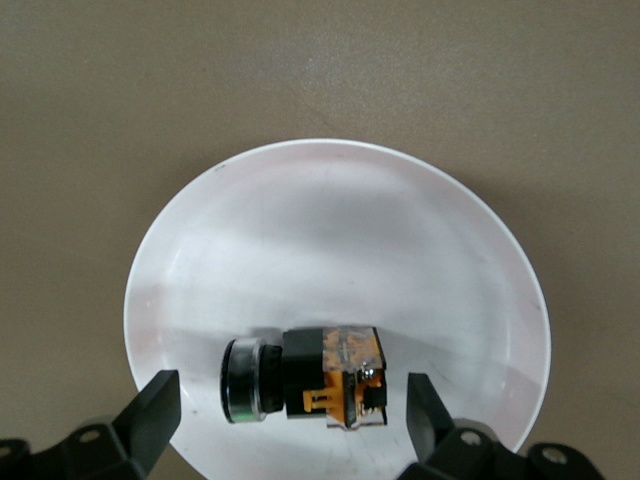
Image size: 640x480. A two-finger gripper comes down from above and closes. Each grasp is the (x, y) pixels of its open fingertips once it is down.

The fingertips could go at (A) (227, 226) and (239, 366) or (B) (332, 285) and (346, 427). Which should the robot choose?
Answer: B

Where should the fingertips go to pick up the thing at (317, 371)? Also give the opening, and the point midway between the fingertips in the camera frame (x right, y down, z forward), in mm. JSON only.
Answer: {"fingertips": [[310, 292], [322, 423]], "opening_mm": 67, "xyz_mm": [-2, 55, 178]}

